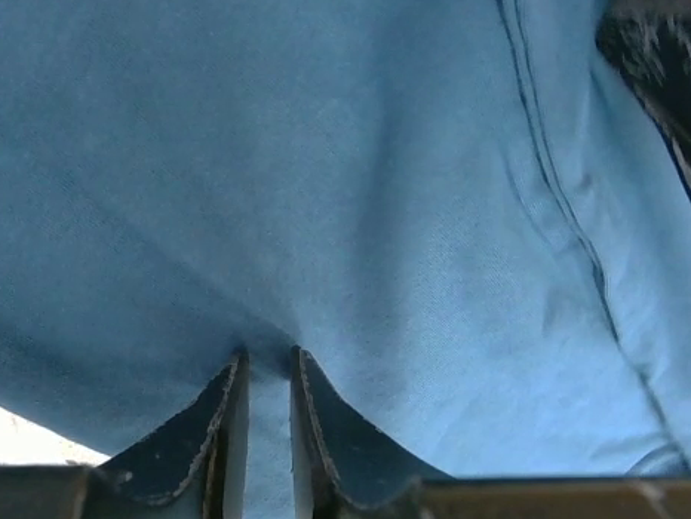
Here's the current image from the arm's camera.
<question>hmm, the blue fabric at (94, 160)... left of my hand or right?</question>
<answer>left</answer>
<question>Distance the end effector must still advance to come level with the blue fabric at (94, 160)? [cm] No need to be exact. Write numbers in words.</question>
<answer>one centimetre</answer>
